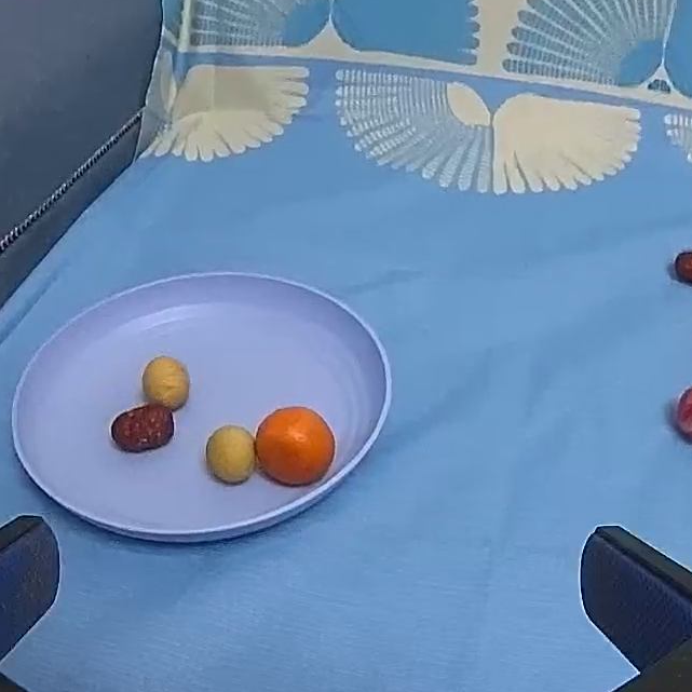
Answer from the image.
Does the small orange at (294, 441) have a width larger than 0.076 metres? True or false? false
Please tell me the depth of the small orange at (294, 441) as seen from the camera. 0.374 metres
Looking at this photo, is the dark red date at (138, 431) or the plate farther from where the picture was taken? the plate
